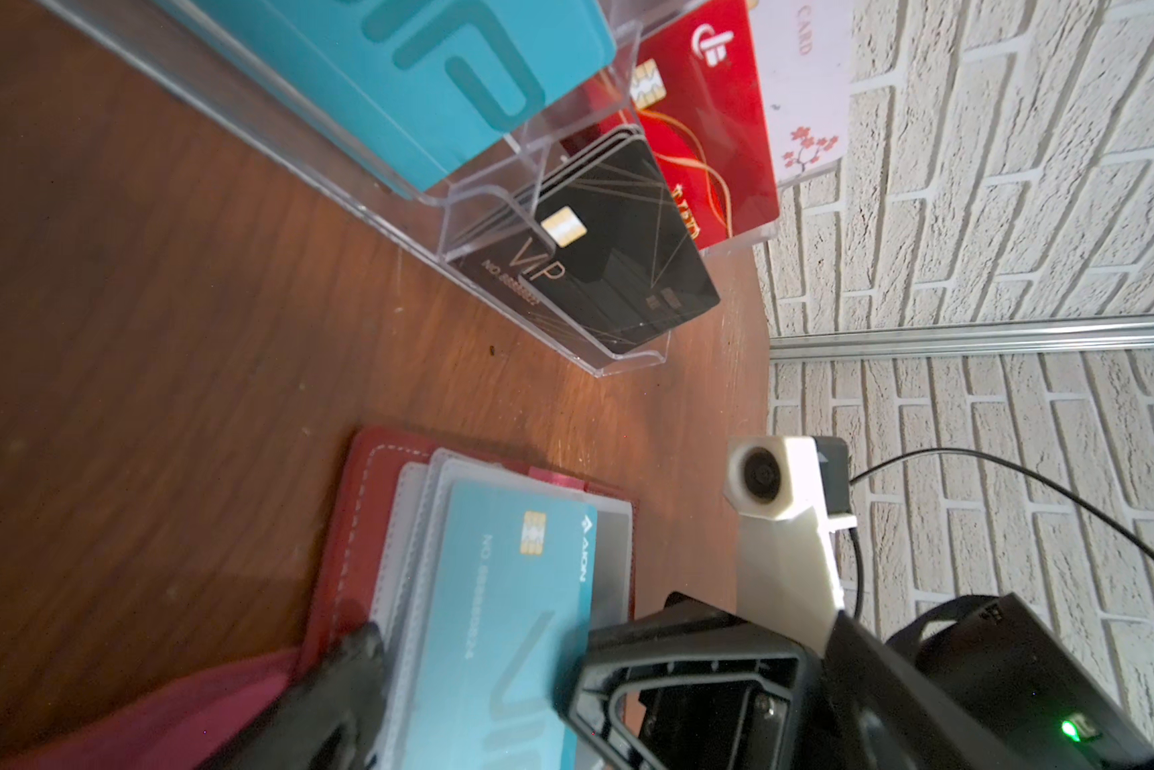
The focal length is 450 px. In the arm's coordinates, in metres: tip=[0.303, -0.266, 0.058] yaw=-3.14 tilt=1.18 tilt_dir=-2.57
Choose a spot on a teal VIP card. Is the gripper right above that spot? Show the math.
Teal VIP card: pixel (504, 645)
Spot straight below the gripper: (466, 611)
Error right in the image ≈ 0.012 m
Error up in the image ≈ -0.012 m
Image right, in the arm's axes = (cos(yaw), sin(yaw)) = (cos(-3.14), sin(-3.14)) = (-1.000, -0.002)
Image up, in the arm's axes = (-sin(yaw), cos(yaw)) = (0.002, -1.000)
Move = error right · image right + error up · image up = 0.012 · (-1.000, -0.002) + (-0.012) · (0.002, -1.000) = (-0.012, 0.012) m
Target = tip + move = (0.303, -0.266) + (-0.012, 0.012) = (0.291, -0.254) m
Length of the move = √((-0.012)² + 0.012²) = 0.017 m
Lined up (within 0.02 m)? 0.017 < 0.02, so yes
